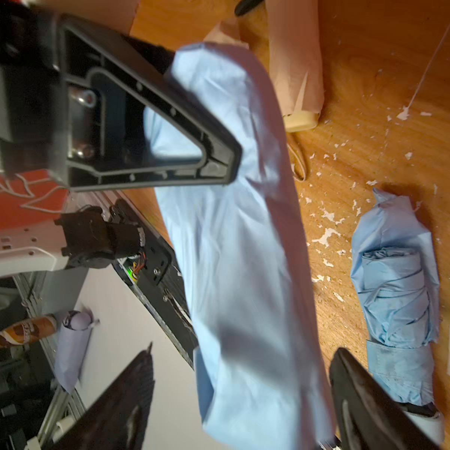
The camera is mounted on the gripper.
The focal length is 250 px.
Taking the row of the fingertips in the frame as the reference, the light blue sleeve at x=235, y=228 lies above it.
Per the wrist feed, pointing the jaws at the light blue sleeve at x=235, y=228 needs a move up.
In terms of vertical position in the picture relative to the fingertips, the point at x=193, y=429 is further down.
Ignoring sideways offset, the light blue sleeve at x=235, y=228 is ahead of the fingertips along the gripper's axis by 3.2 cm.
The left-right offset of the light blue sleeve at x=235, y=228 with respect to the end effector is 0.5 cm left.
